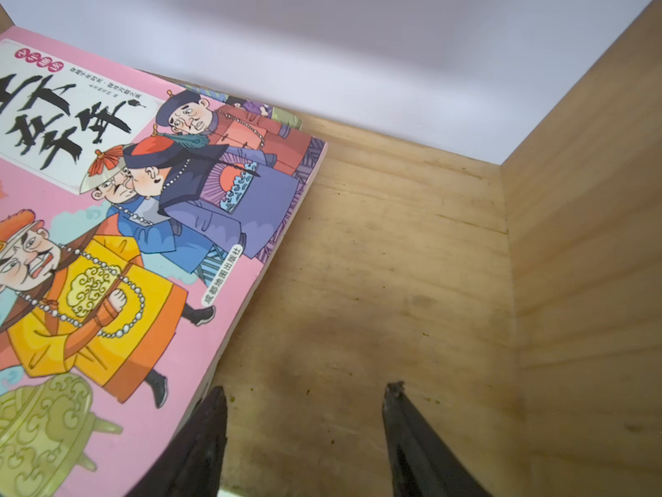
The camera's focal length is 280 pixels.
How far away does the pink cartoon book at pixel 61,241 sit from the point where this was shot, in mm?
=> 120mm
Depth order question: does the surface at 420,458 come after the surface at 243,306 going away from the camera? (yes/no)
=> no
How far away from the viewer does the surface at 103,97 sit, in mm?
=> 157mm
